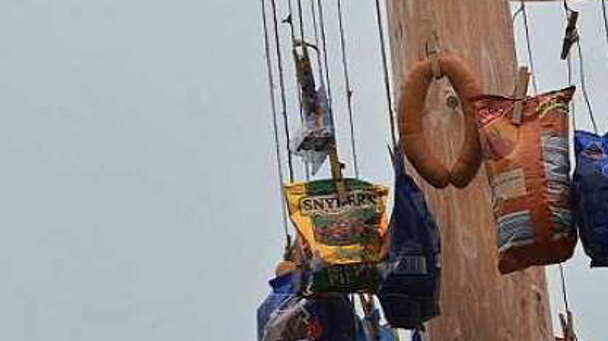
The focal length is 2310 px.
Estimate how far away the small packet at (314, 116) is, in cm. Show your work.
Edges: (306, 44), (308, 175)
True size ≈ 23.3 cm
Size in pixels = √((308 - 306)² + (175 - 44)²) = 131 px
Depth = focal length · true size / size in pixels = 2310 · 23.3 / 131 = 410.9 cm
